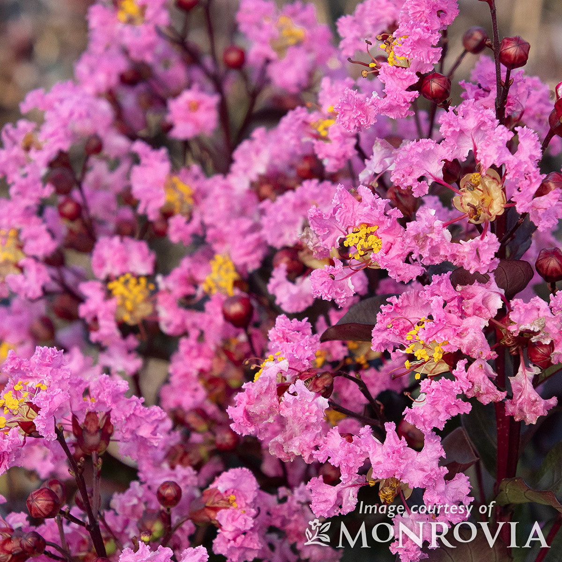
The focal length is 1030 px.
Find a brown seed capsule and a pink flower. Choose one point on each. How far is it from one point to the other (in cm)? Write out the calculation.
Brown seed capsule: at (43, 503), depth ≈ 23.2 cm
Pink flower: at (193, 114), depth ≈ 35.4 cm
Difference in the image plane ≈ 11.0 cm
Depth difference = 35.4 - 23.2 = 12.2 cm
Straight-line distance = √(difference in the image plane² + depth difference²) = √(11.0² + 12.2²) = 16.4 cm
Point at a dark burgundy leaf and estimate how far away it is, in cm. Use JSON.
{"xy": [357, 321], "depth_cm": 24.3}
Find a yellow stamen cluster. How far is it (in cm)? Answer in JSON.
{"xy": [425, 353], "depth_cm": 22.8}
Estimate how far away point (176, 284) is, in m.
0.323
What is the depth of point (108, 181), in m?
0.360
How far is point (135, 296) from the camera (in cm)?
32.3
